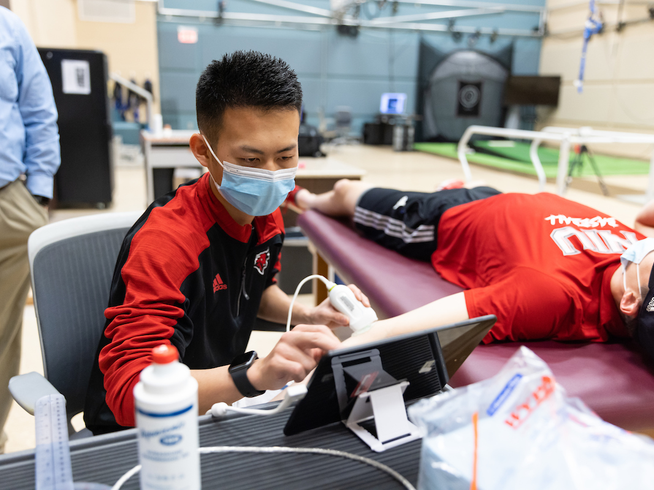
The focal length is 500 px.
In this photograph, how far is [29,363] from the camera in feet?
6.84

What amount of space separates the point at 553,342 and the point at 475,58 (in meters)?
8.70

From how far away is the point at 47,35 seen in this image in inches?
205

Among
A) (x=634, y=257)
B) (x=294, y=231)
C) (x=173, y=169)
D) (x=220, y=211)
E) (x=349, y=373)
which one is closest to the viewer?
(x=349, y=373)

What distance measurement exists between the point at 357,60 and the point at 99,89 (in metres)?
5.65

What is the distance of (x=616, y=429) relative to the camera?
0.51 metres

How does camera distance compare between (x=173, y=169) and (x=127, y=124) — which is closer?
(x=173, y=169)

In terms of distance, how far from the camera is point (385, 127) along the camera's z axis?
9109mm

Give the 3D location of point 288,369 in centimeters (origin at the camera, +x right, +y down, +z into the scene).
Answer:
(-5, 16, 66)

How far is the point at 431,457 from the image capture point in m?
0.49

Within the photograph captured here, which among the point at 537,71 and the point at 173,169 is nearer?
the point at 173,169

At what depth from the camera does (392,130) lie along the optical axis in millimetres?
9139

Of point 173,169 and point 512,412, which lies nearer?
point 512,412

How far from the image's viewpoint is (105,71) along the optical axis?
419 centimetres

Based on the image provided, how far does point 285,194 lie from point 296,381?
16.5 inches

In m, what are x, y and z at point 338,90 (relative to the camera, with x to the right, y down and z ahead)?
(0.21, -2.75, 8.99)

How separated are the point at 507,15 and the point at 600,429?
1021 centimetres

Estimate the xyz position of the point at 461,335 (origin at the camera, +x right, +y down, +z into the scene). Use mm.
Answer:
(174, 117, 653)

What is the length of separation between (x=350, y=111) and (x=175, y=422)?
9110 millimetres

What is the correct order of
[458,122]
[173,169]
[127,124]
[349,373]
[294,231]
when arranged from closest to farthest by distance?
[349,373], [294,231], [173,169], [127,124], [458,122]

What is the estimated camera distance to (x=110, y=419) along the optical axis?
876 millimetres

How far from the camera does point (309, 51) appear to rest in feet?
28.4

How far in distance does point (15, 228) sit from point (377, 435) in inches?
56.5
